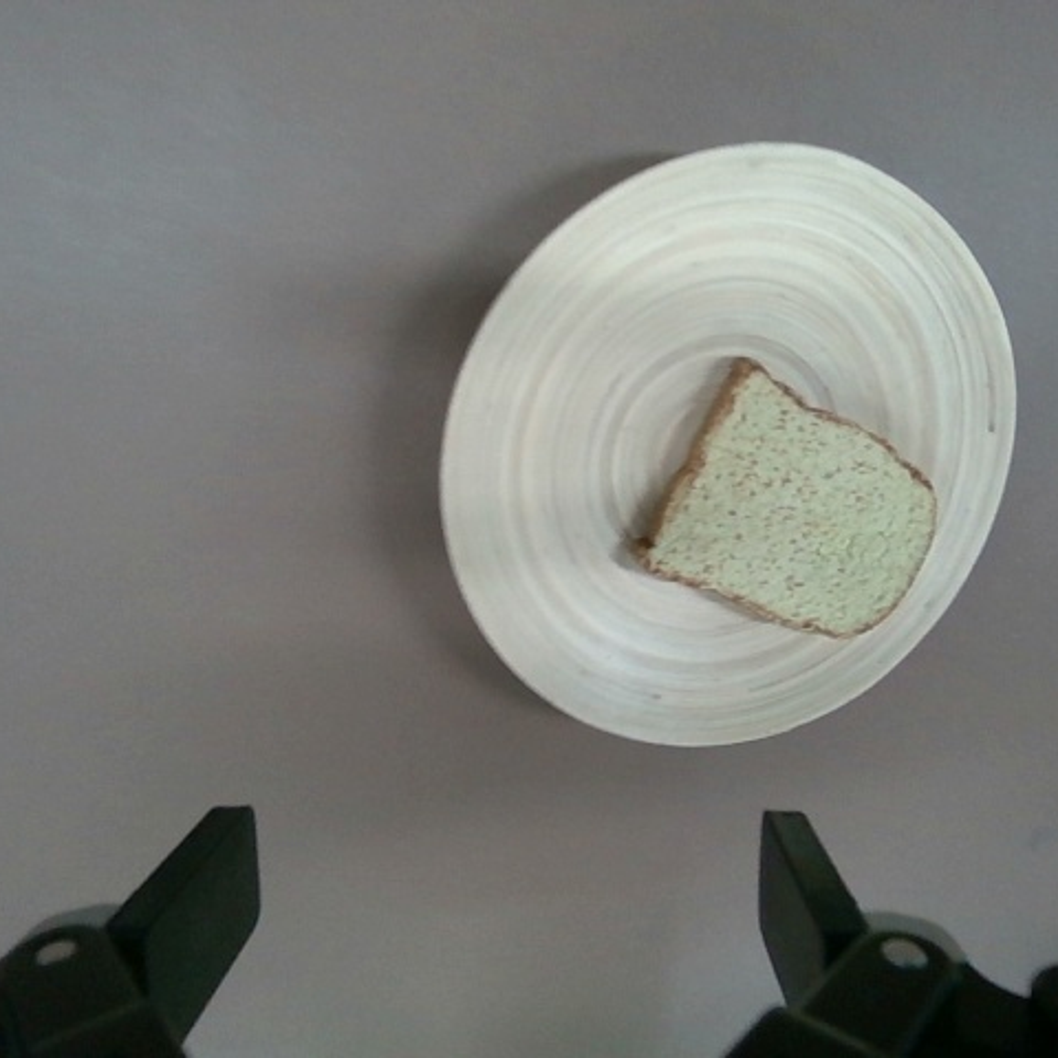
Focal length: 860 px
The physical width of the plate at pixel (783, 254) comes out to 0.299 metres.
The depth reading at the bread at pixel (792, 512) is 0.445 metres.
